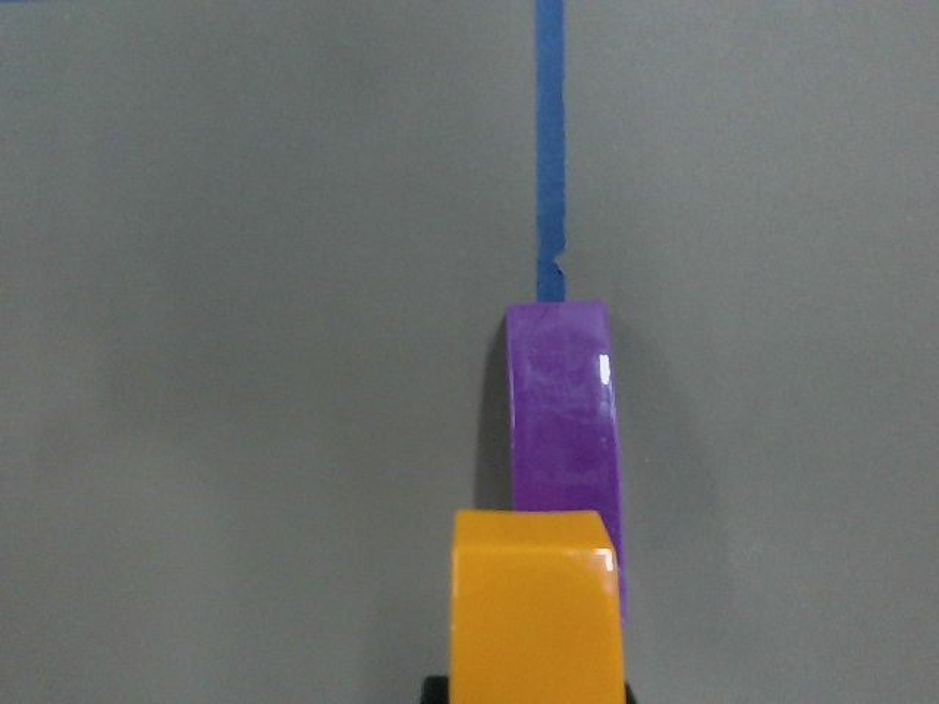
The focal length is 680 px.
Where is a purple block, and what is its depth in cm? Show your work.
Location: (565, 440)
Opposite edges: (513, 465), (618, 460)
Span in pixels = √((618 − 513)² + (465 − 460)²) = 105 px
Physical span ≈ 3.0 cm
Depth = focal length × physical span / span in pixels = 680 × 3.0 / 105 = 19.4 cm
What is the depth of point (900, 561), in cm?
22.2
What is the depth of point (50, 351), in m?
0.24
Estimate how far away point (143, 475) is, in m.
0.24
